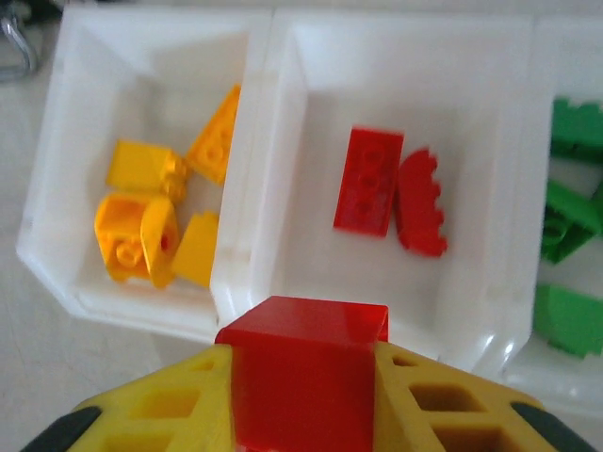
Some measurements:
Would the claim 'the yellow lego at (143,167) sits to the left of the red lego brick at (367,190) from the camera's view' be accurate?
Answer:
Yes.
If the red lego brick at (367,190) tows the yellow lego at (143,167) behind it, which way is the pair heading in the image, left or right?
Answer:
Right.
